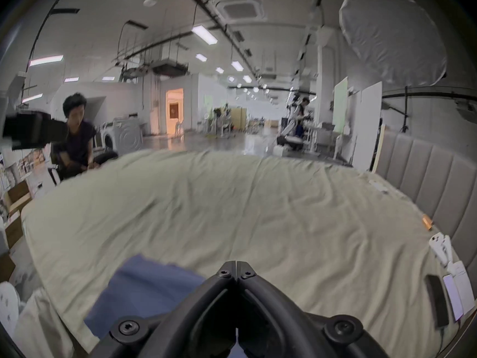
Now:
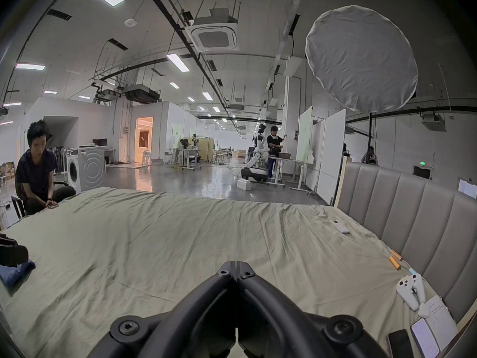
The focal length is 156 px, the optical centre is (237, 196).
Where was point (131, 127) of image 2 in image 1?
[161, 100]
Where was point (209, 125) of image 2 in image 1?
[240, 95]
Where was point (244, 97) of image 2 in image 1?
[275, 66]
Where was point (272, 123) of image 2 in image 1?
[306, 93]
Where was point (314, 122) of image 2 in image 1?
[350, 94]
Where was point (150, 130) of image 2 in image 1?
[180, 102]
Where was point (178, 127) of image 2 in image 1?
[209, 98]
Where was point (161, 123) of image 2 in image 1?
[191, 94]
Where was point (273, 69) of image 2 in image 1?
[304, 39]
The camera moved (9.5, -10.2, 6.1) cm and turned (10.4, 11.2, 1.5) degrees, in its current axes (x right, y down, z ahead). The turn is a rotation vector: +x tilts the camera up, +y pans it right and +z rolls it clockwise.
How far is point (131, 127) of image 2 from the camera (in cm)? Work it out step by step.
In image 1: (161, 100)
Lens distortion: too large to triangulate
Estimated depth ~ 602.9 cm
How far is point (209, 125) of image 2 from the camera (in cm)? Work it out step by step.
In image 1: (240, 95)
Lens distortion: too large to triangulate
Estimated depth ~ 687.8 cm
